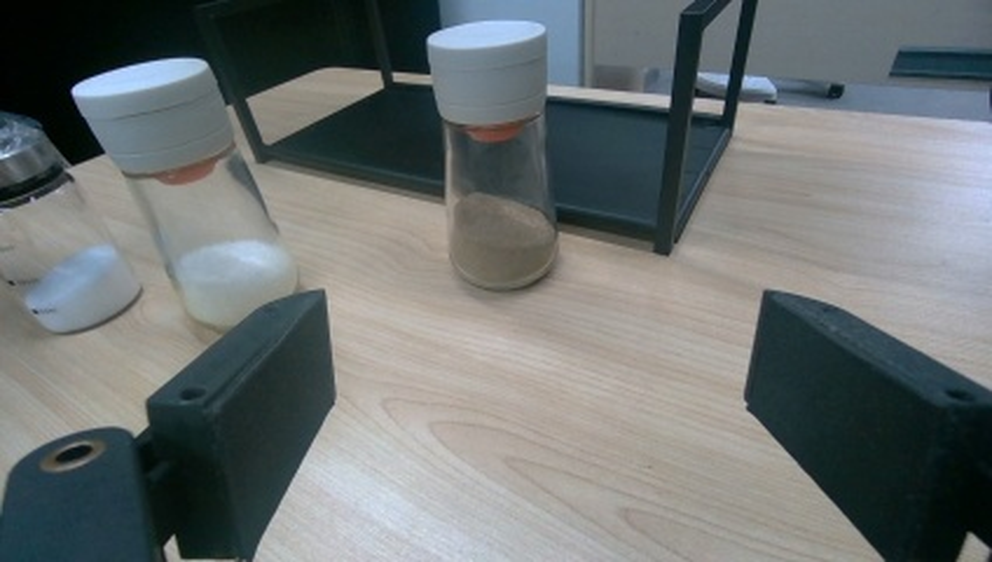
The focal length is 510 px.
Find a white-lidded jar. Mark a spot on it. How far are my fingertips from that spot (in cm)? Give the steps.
Where the fingertips would meet: pixel (535, 320), depth ≈ 11.2 cm
White-lidded jar: pixel (153, 111), depth ≈ 21.7 cm
Ahead = object depth − fingertip depth = 21.7 − 11.2 = 10.5 cm
Right of the fingertips ≈ -15.6 cm
Down from the fingertips ≈ -8.2 cm
Total distance = √(ahead² + right² + down²) = √(10.5² + (-15.6)² + (-8.2)²) = 20.5 cm
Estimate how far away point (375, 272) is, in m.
0.337
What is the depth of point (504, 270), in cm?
29.5
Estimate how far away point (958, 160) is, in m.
0.390
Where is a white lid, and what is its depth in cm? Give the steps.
Pixel: (487, 55)
Edge pixels: (431, 72), (546, 72)
Size in pixels = 546 − 431 = 115 px
True size ≈ 5.5 cm
Depth = focal length × true size ÷ size in pixels = 510 × 5.5 ÷ 115 = 24.4 cm
